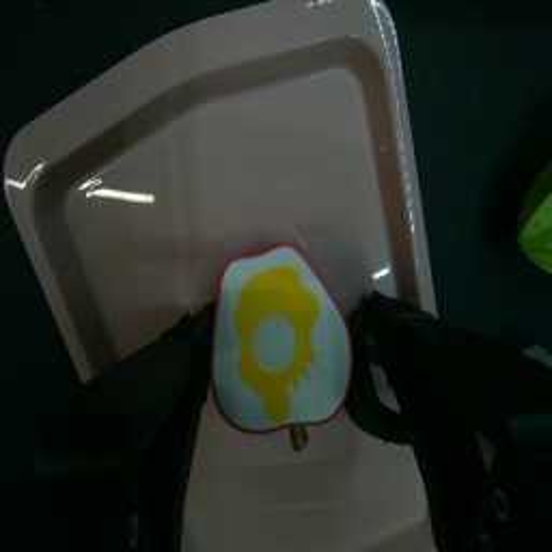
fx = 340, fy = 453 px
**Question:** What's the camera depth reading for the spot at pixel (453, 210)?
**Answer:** Roughly 6.3 inches

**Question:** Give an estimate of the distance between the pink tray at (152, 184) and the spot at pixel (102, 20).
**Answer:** Roughly 2.0 inches

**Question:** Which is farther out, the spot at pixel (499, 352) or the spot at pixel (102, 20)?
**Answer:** The spot at pixel (102, 20)

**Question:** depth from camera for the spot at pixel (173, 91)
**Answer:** Roughly 4.8 inches

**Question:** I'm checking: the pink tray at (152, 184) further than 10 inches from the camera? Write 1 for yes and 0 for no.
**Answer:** 0

